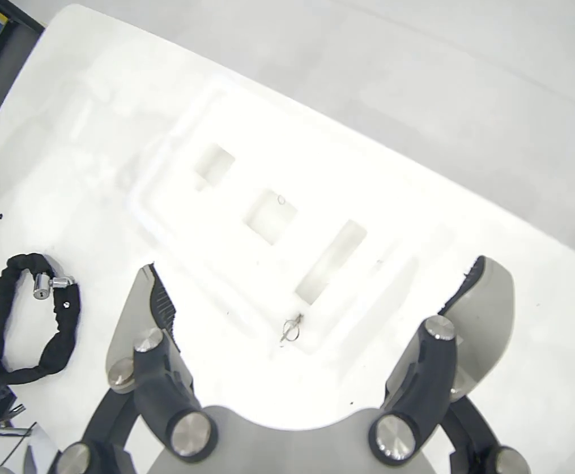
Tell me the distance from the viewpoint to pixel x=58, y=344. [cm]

The camera is 37.2 cm from pixel x=58, y=344.

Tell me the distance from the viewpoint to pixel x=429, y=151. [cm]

The camera is 83.5 cm from pixel x=429, y=151.

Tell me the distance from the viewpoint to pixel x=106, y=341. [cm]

The camera is 37.7 cm from pixel x=106, y=341.

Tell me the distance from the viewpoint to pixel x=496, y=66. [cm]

The camera is 80.5 cm from pixel x=496, y=66.

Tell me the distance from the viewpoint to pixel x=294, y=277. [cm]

The camera is 28.6 cm from pixel x=294, y=277.

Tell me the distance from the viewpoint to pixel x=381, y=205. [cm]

The camera is 27.0 cm from pixel x=381, y=205.

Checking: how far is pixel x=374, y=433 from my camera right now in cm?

I'd estimate 5.4 cm.

